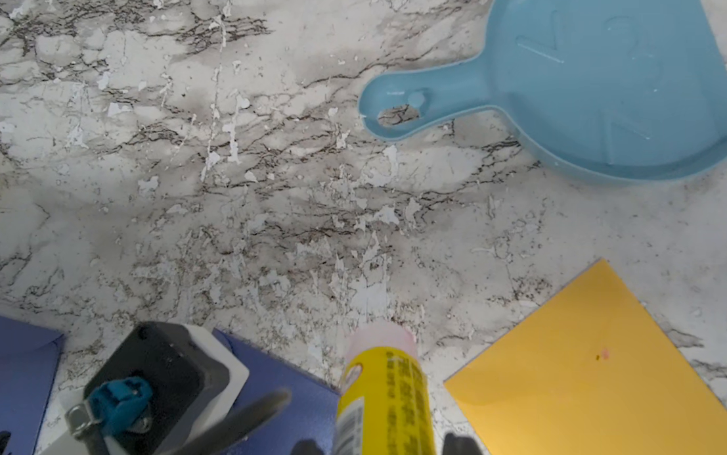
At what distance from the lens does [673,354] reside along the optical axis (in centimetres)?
22.7

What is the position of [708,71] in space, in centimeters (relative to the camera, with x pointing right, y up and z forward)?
(19.5, 8.2, 24.2)

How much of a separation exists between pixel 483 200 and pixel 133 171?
232 mm

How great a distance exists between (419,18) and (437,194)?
10.9 centimetres

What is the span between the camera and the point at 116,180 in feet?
1.00

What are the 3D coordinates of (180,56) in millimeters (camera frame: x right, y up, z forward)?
(-128, 112, 309)

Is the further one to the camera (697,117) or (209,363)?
(697,117)

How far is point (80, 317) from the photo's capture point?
29.4cm

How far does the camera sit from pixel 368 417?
88mm

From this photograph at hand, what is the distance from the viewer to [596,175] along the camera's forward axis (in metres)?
0.23

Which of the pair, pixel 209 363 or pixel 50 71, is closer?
pixel 209 363

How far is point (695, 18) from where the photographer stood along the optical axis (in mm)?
248

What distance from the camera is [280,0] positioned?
0.989 ft

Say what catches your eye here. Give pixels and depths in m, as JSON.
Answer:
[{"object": "counter", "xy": [217, 98], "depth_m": 0.299}, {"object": "glue stick", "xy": [380, 371], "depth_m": 0.101}, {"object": "yellow envelope", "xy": [598, 425], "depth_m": 0.229}]

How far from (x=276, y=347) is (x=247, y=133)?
129mm

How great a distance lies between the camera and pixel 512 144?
25.9 centimetres

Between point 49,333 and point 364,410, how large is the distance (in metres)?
0.29
